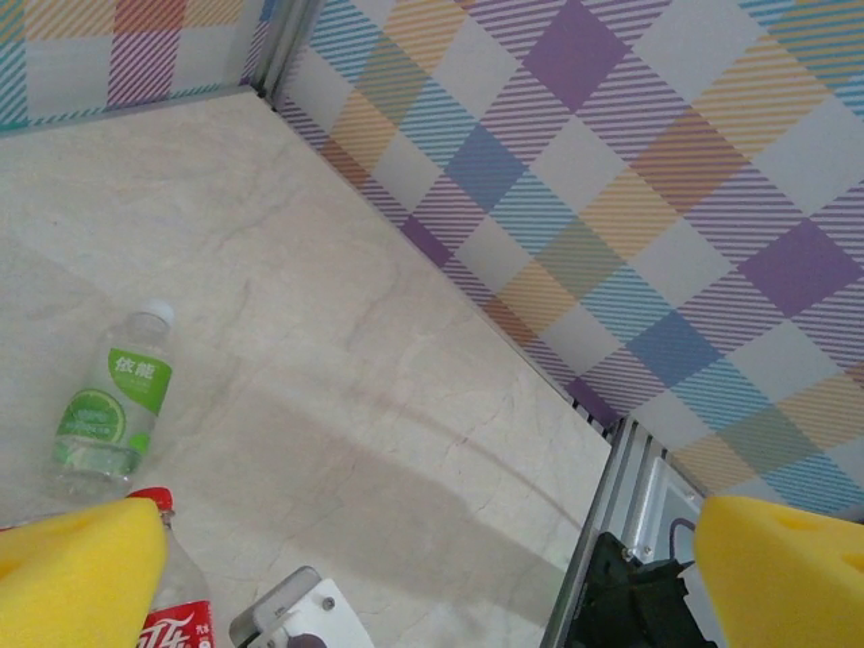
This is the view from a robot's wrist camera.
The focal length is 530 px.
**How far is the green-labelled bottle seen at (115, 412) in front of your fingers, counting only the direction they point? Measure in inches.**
~9.2 in

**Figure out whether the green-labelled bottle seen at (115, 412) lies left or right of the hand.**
left

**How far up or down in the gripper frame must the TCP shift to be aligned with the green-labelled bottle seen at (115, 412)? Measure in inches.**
5.5 in down

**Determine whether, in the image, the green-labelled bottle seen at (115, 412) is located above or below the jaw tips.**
above

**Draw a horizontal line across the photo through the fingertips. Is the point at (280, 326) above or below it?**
above

